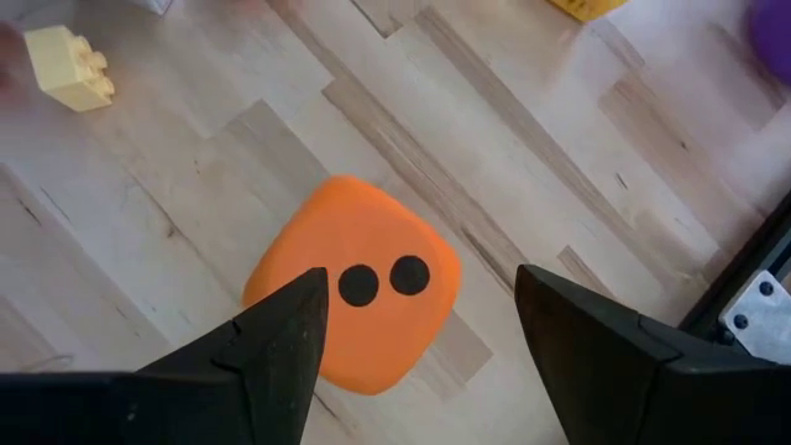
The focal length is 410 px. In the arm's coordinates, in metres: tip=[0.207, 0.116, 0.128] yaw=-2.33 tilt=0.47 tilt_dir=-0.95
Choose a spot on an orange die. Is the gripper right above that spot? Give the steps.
Orange die: at (352, 297)
Going straight down, the gripper lands at: (403, 279)
Gap right in the picture ≈ -0.021 m
Gap up in the picture ≈ -0.007 m
Picture right, in the arm's axes = (cos(yaw), sin(yaw)) = (cos(-2.33), sin(-2.33)) = (-0.688, -0.725)
Picture up, in the arm's axes = (-sin(yaw), cos(yaw)) = (0.725, -0.688)
Move = gap right × picture right + gap up × picture up = -0.021 × (-0.688, -0.725) + (-0.007) × (0.725, -0.688) = (0.009, 0.020) m
Goal = tip + move = (0.207, 0.116) + (0.009, 0.020) = (0.216, 0.136) m
Distance to move = √(0.009² + 0.020²) = 0.022 m
Lined up (within 0.02 m)? 0.022 ≥ 0.02, so no
